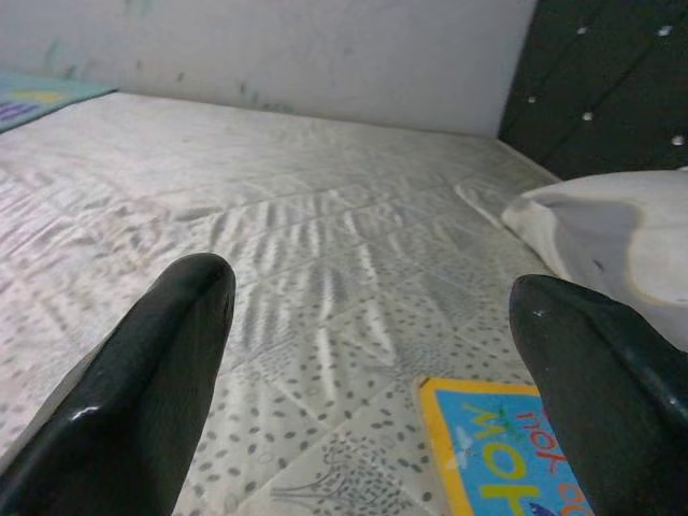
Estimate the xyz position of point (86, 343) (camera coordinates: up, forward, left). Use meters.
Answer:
(-0.076, 0.386, 0.232)

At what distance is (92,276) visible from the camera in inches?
18.71

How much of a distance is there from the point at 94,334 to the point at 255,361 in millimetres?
150

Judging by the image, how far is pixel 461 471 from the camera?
31.9cm

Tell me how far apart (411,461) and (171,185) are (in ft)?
1.949

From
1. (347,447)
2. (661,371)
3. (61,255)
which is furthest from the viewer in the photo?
(61,255)

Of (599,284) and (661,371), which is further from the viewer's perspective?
(599,284)

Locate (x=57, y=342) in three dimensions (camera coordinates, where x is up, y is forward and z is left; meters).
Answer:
(-0.075, 0.383, 0.256)

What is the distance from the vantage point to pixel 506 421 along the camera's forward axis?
1.213 ft

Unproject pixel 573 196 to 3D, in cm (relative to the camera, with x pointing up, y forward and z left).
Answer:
(9.0, 64.1, -33.1)

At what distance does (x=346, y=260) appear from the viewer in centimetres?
58.6

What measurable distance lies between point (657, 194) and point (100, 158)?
88.6cm

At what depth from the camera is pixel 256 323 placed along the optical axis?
443 millimetres

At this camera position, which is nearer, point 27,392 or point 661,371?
point 661,371

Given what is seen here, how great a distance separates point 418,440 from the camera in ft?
1.133

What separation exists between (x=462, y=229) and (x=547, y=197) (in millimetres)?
141

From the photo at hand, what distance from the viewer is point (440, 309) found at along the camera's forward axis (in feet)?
1.693

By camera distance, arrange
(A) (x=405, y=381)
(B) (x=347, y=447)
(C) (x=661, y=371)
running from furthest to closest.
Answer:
(A) (x=405, y=381) > (B) (x=347, y=447) > (C) (x=661, y=371)

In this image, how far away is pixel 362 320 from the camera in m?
0.471

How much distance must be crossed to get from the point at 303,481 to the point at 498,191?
81.5cm

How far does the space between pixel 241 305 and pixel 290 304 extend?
53 millimetres

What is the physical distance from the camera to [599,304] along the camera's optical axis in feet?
0.254
